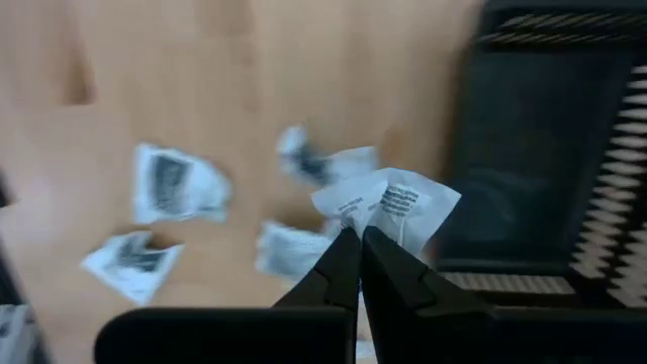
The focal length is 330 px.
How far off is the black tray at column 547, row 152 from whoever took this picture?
approx. 0.179 m
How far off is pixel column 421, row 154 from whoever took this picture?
approx. 0.183 m
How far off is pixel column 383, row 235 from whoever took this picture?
approx. 0.097 m
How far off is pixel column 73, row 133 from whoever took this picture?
approx. 0.187 m
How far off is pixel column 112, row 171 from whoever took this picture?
approx. 0.194 m
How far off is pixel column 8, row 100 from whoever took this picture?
approx. 0.182 m
